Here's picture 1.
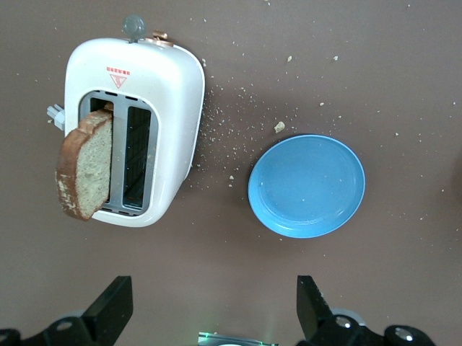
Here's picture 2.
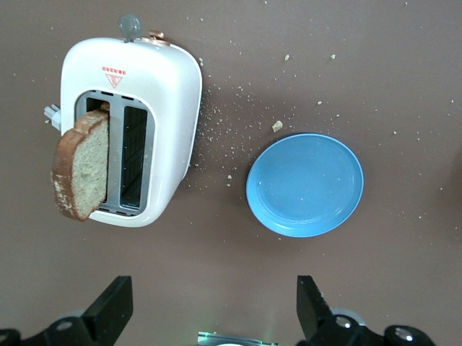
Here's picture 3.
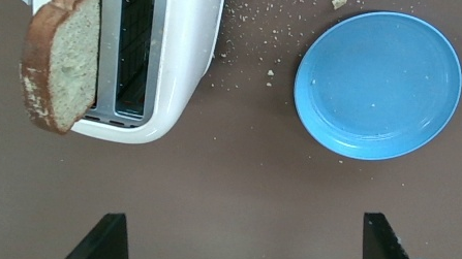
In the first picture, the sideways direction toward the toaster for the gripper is left.
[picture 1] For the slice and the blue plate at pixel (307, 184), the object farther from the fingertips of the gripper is the blue plate.
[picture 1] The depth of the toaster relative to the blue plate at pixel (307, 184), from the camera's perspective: closer.
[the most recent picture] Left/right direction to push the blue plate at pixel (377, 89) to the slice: left.
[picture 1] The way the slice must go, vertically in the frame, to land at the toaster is up.
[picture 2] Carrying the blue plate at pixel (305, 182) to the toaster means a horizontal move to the left in the frame.
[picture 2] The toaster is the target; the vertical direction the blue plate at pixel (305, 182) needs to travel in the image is up.
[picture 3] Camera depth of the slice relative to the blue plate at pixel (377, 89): closer.
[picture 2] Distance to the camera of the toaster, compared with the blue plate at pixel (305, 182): closer.
